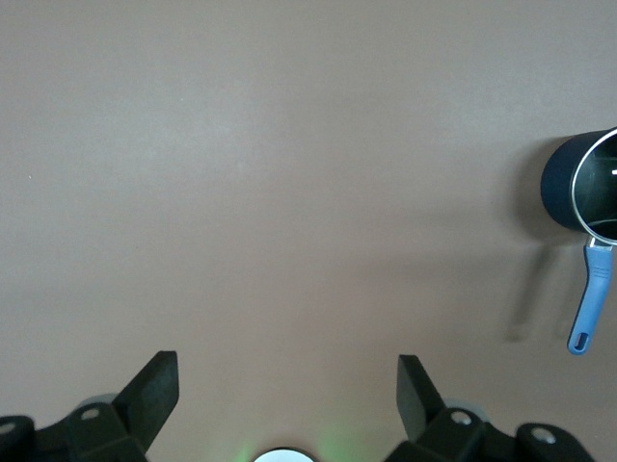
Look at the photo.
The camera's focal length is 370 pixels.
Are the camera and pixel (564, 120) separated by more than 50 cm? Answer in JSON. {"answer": true}
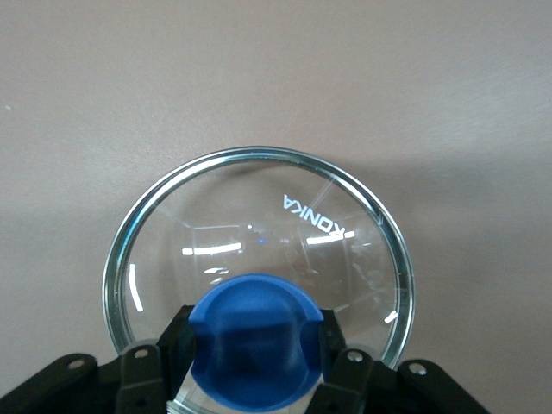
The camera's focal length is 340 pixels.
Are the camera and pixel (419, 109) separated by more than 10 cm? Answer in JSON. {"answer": true}
